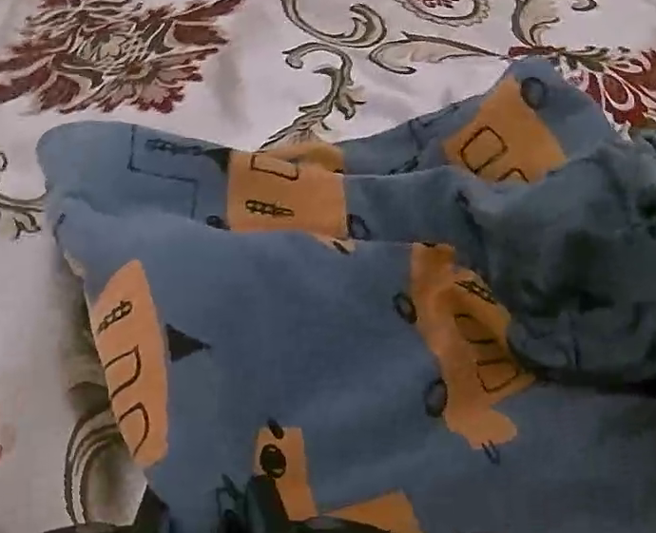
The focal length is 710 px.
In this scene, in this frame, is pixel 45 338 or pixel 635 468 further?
pixel 45 338

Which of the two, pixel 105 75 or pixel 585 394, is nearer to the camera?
pixel 585 394

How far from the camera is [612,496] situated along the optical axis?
6.95 inches

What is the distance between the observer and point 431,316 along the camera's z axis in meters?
0.210

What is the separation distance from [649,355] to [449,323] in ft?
0.201

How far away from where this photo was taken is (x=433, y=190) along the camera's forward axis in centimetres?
23.4

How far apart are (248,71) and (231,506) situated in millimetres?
270

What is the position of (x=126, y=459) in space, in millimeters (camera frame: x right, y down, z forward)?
(-58, 56, 194)

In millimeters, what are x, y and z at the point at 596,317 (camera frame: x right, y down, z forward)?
(77, 13, 191)

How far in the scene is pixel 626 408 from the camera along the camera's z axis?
7.49 inches

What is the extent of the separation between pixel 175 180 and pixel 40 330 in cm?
7.0

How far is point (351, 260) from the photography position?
210mm

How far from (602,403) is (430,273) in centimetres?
6.6

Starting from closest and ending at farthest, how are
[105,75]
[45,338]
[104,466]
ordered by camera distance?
1. [104,466]
2. [45,338]
3. [105,75]

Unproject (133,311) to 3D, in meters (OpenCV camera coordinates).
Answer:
(-0.051, 0.011, 0.179)

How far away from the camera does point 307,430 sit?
18.0 cm

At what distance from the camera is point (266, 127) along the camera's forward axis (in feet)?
1.068

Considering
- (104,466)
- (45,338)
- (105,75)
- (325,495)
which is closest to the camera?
(325,495)

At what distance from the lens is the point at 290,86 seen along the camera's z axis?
34.9cm

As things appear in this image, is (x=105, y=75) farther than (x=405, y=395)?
Yes

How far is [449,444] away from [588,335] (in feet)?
0.170

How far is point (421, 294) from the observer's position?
21.4cm

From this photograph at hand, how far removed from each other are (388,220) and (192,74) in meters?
0.167
